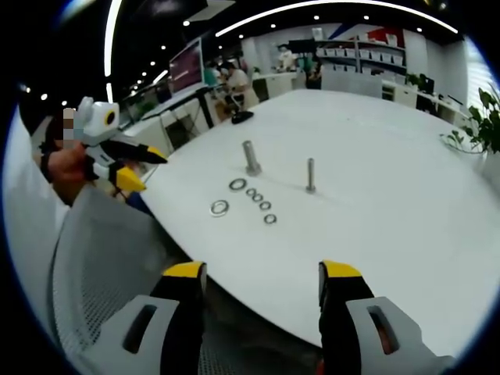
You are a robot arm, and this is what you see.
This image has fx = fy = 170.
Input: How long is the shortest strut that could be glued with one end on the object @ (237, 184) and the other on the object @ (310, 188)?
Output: 11.5 cm
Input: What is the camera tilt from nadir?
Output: 51 deg
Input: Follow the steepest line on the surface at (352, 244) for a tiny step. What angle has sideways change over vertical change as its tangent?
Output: 90 deg
